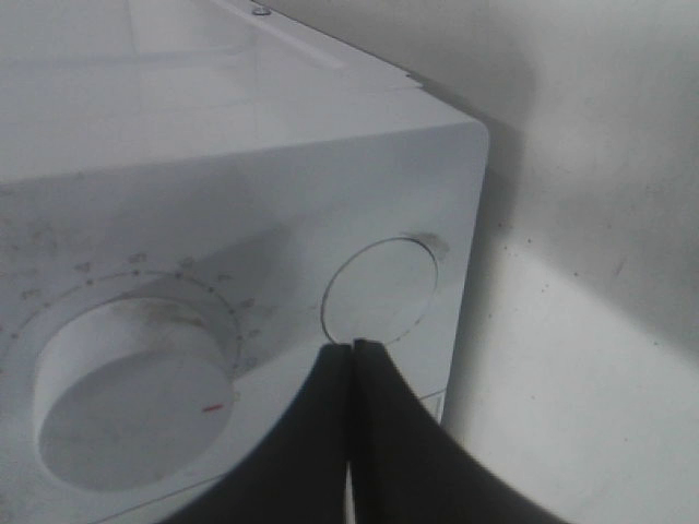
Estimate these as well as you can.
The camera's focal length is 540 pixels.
Tell me the distance from the camera to the spot at [427, 156]. It's about 12.9cm away.
The spot at [348, 263] or the spot at [560, 396], farther from camera? That would be the spot at [560, 396].
distance the spot at [241, 416] and the spot at [11, 121] About 8.6cm, straight-line.
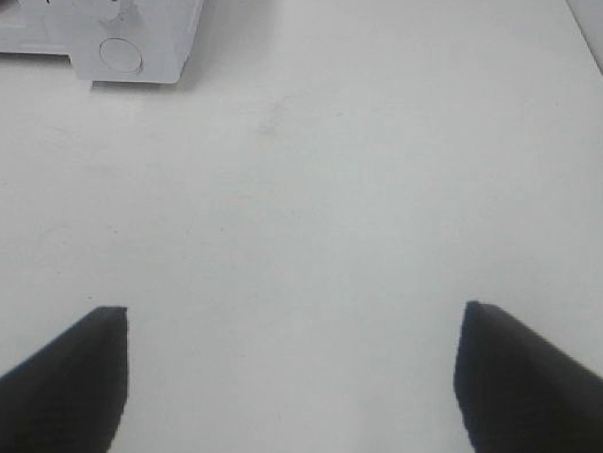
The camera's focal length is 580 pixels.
Tell me the distance from the camera to the spot at [555, 153]. It's about 48.5cm away.
The spot at [97, 16] or the spot at [387, 346], farther from camera? That would be the spot at [97, 16].
distance the spot at [404, 223] and the spot at [319, 135] About 11.3cm, straight-line.
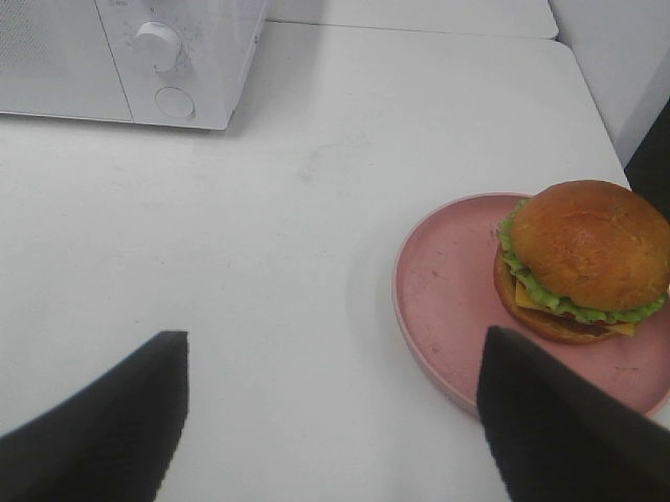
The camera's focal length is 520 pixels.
Tell me the distance from the camera to the spot at [336, 151]. It's about 52.3cm away.
The spot at [95, 35] or the spot at [362, 141], farther from camera? That would be the spot at [362, 141].
distance the spot at [336, 151] and the spot at [362, 141] About 3.0cm, straight-line.
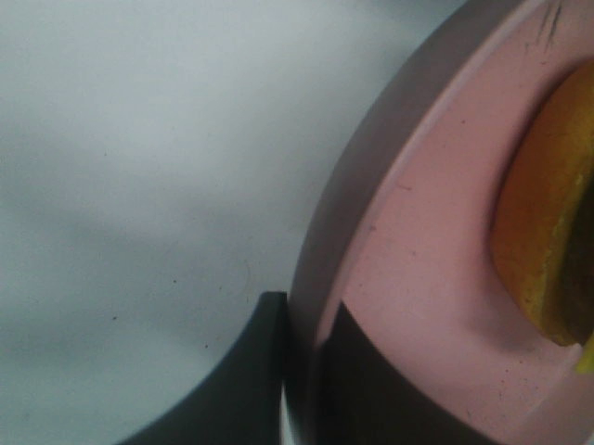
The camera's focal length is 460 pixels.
Tell me the distance from the camera to the spot at [332, 230]. It's about 9.4cm away.
The spot at [278, 117] or the spot at [517, 143], farther from camera? That would be the spot at [278, 117].
distance the spot at [332, 230] and the spot at [517, 143] About 8.4cm, straight-line.
